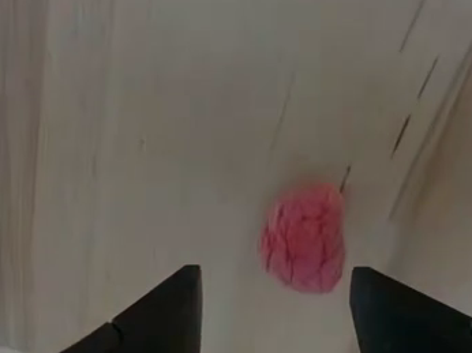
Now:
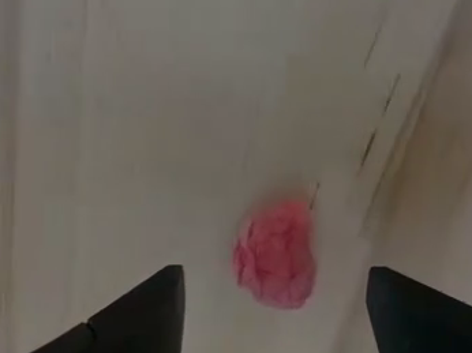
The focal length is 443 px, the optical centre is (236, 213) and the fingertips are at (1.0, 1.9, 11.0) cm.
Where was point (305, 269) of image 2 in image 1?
[337, 253]
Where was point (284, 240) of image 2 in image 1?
[317, 224]
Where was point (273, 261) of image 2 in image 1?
[304, 245]
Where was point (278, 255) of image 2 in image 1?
[310, 239]
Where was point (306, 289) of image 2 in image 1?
[336, 274]
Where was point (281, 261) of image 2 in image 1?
[313, 245]
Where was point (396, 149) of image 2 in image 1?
[431, 134]
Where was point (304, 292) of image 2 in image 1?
[335, 276]
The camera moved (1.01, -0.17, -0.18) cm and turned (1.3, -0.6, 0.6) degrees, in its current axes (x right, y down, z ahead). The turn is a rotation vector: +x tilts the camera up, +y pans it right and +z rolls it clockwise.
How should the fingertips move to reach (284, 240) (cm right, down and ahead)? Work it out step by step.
Match in image 1: (317, 224)
Lens distortion: small
With the camera's turn undone = (317, 224) rotated by (-1.3, 0.6, -0.6) degrees = (322, 233)
Shift in x = 322 − 284 = 38 px
Pixels from centre = 322 − 236 = 86 px
Depth = (focal length × move right − pixels from centre × move ahead) ÷ shift = (443 × 1.01 − 86 × (-0.18)) ÷ 38 = (447.43 − (-15.48)) ÷ 38 = 462.91 ÷ 38 = 12.2 cm
Right of the camera = (x − centre x) × depth ÷ focal length = (284 − 236) × 12.2 ÷ 443 = 1.3 cm
Down from the camera = (y − centre y) × depth ÷ focal length = (240 − 213) × 12.2 ÷ 443 = 0.7 cm
Offset = (right, down, depth) − fingertips = (1.3, 0.7, 12.2) − (1.0, 1.9, 11.0) = (0.3, -1.2, 1.2) cm
Between the fingers? no
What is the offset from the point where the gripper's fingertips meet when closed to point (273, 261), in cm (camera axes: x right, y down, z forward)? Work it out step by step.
Match in image 1: (304, 245)
Lens distortion: small
With the camera's turn undone = (304, 245) rotated by (-1.3, 0.6, -0.6) degrees = (309, 254)
Shift in x = 309 − 273 = 36 px
Pixels from centre = 309 − 236 = 73 px
Depth = (focal length × move right − pixels from centre × move ahead) ÷ shift = (443 × 1.01 − 73 × (-0.18)) ÷ 36 = (447.43 − (-13.14)) ÷ 36 = 460.57 ÷ 36 = 12.8 cm
Right of the camera = (x − centre x) × depth ÷ focal length = (273 − 236) × 12.8 ÷ 443 = 1.1 cm
Down from the camera = (y − centre y) × depth ÷ focal length = (261 − 213) × 12.8 ÷ 443 = 1.4 cm
Offset = (right, down, depth) − fingertips = (1.1, 1.4, 12.8) − (1.0, 1.9, 11.0) = (0.1, -0.5, 1.8) cm
Between the fingers? no
